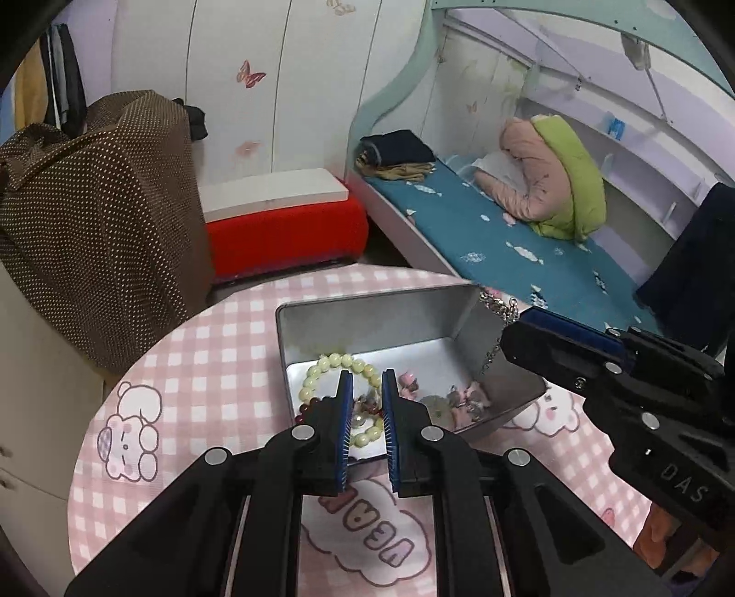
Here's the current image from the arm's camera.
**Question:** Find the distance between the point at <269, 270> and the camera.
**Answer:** about 119.8 cm

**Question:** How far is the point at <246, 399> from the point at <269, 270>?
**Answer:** about 109.8 cm

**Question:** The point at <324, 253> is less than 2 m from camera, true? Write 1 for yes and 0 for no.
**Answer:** 1

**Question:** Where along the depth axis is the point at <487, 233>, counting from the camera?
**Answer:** about 102.3 cm

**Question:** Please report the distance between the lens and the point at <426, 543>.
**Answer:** about 13.1 cm

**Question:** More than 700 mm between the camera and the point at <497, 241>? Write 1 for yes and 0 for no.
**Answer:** 1

